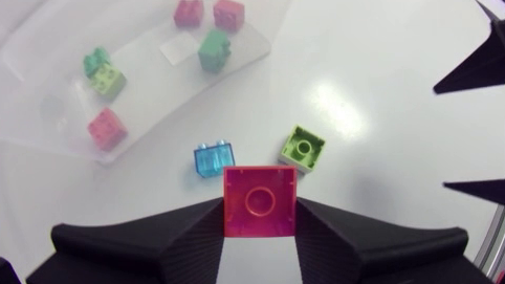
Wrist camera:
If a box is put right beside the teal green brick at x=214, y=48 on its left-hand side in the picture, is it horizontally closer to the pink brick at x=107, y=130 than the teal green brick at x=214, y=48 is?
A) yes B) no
A

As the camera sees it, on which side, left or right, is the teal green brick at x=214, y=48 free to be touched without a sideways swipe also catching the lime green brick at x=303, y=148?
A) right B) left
B

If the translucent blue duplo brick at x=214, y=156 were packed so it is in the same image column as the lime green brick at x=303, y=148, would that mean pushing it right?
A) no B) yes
B

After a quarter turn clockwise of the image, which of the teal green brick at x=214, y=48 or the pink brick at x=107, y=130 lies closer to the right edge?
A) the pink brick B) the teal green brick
B

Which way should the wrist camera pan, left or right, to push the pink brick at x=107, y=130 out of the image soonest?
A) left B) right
B

